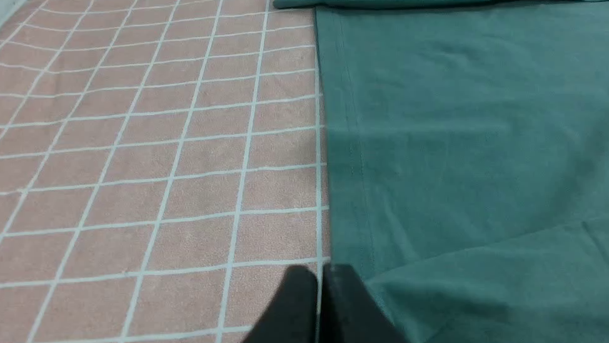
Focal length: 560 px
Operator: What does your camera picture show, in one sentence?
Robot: It shows a green piece of fabric spread over part of a tiled surface, with the blurry dark tip of my gripper at the bottom.
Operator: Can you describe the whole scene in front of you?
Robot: A dark green cloth lies over the right side of a surface covered in pinkish-brown tiles with pale grid lines. The cloth is mostly flat, with a folded or rumpled part towards the lower right. My dark gripper shows, out of focus, at the bottom edge.
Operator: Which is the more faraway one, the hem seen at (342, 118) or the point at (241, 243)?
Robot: The hem seen at (342, 118)
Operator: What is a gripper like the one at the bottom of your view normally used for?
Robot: Grasping and holding objects
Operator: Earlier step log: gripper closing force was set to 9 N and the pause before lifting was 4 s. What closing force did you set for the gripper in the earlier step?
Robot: 9 N
